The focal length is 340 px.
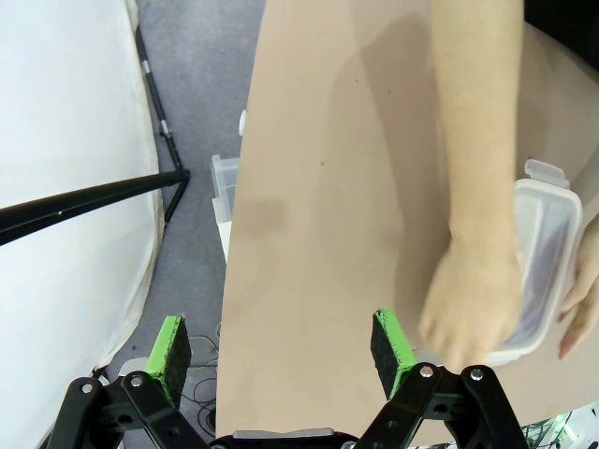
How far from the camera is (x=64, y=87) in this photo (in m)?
0.636

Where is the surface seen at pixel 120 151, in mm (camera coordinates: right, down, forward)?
(-543, -237, 911)

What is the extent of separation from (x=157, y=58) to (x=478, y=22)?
118.8cm

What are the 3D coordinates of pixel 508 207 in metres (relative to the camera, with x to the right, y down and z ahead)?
(0.159, -0.017, 0.225)

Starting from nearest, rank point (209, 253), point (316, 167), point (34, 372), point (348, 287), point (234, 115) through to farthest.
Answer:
point (316, 167) → point (348, 287) → point (34, 372) → point (234, 115) → point (209, 253)

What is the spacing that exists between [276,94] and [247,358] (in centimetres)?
27.2

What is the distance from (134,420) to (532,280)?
15.81 inches

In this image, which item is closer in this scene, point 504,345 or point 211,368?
point 504,345

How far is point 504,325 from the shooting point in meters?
0.250

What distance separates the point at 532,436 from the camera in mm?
662

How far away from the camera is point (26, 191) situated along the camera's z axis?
51.3 centimetres

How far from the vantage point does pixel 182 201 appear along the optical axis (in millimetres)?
1174

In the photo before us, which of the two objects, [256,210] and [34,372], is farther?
[34,372]

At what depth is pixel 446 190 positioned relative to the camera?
32.4cm

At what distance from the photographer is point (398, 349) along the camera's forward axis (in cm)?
11.3

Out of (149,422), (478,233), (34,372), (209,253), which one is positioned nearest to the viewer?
(149,422)

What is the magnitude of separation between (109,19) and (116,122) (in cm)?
37.5

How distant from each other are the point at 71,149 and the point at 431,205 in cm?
78.6

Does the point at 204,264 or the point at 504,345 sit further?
the point at 204,264

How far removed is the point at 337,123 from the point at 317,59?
63 millimetres

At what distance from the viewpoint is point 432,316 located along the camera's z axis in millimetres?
292

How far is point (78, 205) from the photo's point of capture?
1.412ft

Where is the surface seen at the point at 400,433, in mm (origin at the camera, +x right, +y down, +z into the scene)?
(25, 52, 73)
